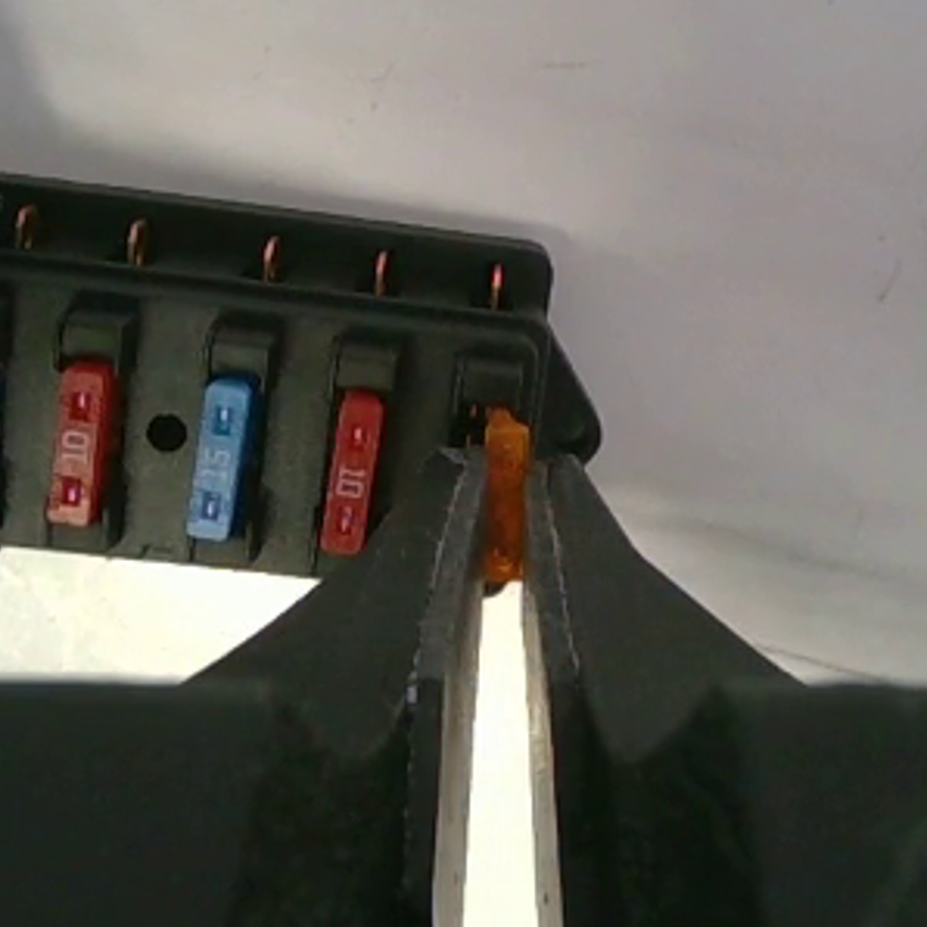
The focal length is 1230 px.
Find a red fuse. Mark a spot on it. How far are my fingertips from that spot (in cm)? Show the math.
Where the fingertips would meet: at (478, 480), depth ≈ 14.9 cm
Red fuse: at (85, 430), depth ≈ 15.0 cm
Forward = object depth - fingertip depth = 15.0 - 14.9 = 0.1 cm
Right of the fingertips ≈ -4.8 cm
Down from the fingertips ≈ -0.6 cm
Distance = sqrt(forward^2 + right^2 + down^2) = sqrt(0.1^2 + (-4.8)^2 + (-0.6)^2) = 4.8 cm
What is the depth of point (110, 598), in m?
0.186
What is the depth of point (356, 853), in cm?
5.9
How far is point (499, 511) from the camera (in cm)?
14.4
